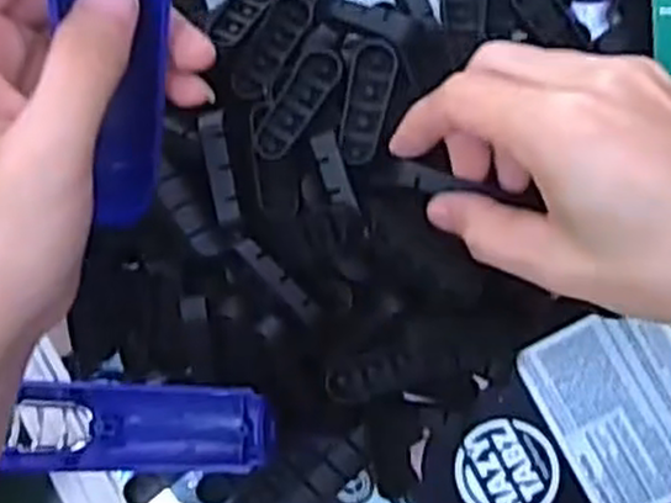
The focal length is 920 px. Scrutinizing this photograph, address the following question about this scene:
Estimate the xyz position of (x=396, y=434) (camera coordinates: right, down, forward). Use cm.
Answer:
(2.6, 7.8, 39.6)

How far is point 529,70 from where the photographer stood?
1.015 ft

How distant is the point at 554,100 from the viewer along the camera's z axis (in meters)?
0.29

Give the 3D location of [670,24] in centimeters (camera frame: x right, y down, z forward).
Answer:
(13.8, -9.5, 39.5)

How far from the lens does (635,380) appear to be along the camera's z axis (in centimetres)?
40.5

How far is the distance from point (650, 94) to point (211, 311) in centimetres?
17.4

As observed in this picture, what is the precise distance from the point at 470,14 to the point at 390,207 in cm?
10.0

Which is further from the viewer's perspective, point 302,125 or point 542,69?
point 302,125

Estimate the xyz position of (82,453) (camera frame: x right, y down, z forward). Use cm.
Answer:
(-10.8, 8.6, 38.4)

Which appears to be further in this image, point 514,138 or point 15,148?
point 514,138

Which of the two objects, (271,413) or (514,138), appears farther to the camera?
(271,413)

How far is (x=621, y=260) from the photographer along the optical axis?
0.30m

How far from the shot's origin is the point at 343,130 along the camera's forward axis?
36.1 cm

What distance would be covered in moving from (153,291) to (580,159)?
17.3 centimetres

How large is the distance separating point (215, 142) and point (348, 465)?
0.489ft

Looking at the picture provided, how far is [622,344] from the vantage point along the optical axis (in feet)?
1.33

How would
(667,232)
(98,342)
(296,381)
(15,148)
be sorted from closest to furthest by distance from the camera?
(15,148) → (667,232) → (296,381) → (98,342)

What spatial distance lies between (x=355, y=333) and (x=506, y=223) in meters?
0.07

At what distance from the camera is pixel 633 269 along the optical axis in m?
0.29

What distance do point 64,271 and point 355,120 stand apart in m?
0.14

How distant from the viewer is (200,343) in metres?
0.36

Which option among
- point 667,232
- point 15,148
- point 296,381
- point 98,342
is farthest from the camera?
point 98,342

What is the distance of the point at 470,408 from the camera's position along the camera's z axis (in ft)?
1.31
